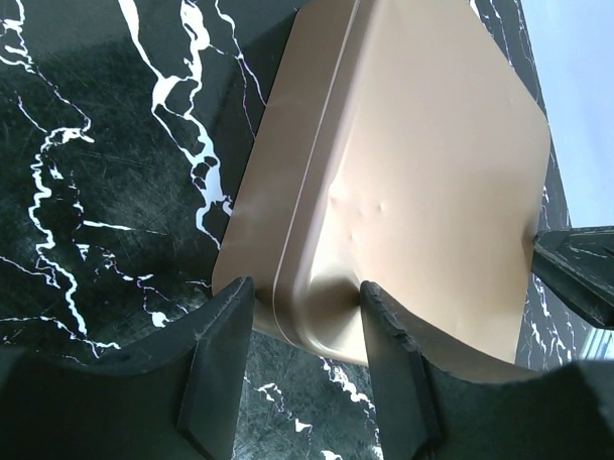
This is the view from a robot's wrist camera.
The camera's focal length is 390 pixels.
What distance separates pixel (309, 29) from the camera in centimeters?
18.6 cm.
How far is pixel (436, 294) from where the picture was taken in centimeters?
18.2 cm.
How far from the camera would you say pixel (170, 404) is in centimeters?
6.2 cm.
